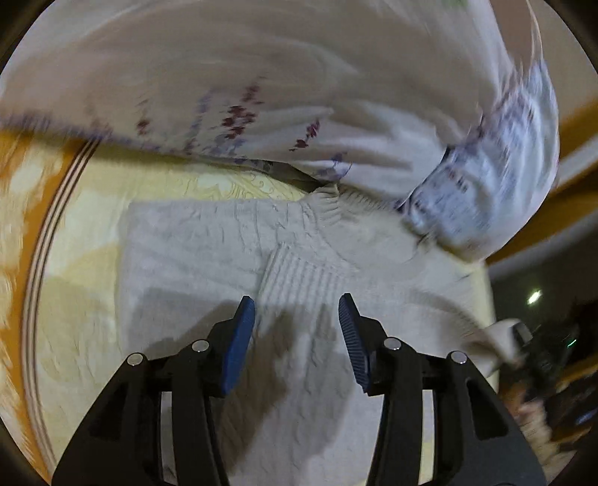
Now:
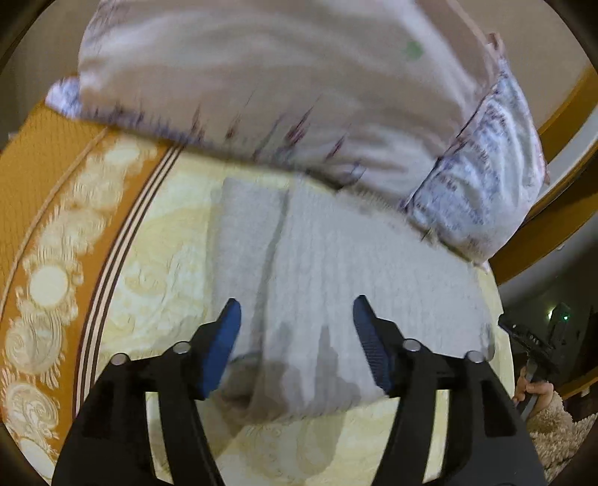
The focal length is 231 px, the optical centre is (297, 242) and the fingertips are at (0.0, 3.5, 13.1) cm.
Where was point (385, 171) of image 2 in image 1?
[380, 167]
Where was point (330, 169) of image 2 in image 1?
[300, 164]
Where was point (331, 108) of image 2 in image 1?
[297, 77]
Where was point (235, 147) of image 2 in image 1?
[156, 141]
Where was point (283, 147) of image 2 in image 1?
[224, 136]
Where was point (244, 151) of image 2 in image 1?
[170, 146]
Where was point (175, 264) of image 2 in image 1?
[82, 342]
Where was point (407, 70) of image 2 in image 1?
[441, 23]
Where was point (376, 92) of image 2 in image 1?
[383, 52]
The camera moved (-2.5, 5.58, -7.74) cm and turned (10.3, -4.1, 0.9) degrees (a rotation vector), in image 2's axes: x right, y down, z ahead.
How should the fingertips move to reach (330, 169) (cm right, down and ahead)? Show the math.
In image 1: (300, 164)
Lens distortion: small
Without the rotation = (300, 164) rotated by (-10.3, 4.1, -0.9) degrees = (315, 208)
Disparity in y = 208 - 169 = 39 px
Pixels from centre = 208 - 242 = -34 px
Depth = (focal length × move down - pixels from centre × move ahead) / disparity = (231 × 5.58 - (-34) × (-7.74)) / 39 = (1288.98 - 263.16) / 39 = 1025.82 / 39 = 26.3 cm
Right of the camera ≈ 3.9 cm
Down from the camera ≈ -8.8 cm
From the fingertips = (right, down, depth) - fingertips = (3.9, -8.8, 26.3) - (0.0, 3.5, 13.1) = (3.9, -12.3, 13.2) cm
Between the fingers? no
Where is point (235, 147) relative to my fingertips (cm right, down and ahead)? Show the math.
In image 1: (156, 141)
Lens distortion: too large to triangulate
Depth by eye ≈ 22.3 cm
Right of the camera ≈ -6.6 cm
Down from the camera ≈ -10.1 cm
From the fingertips = (right, down, depth) - fingertips = (-6.6, -10.1, 22.3) - (0.0, 3.5, 13.1) = (-6.6, -13.6, 9.2) cm
Between the fingers? no
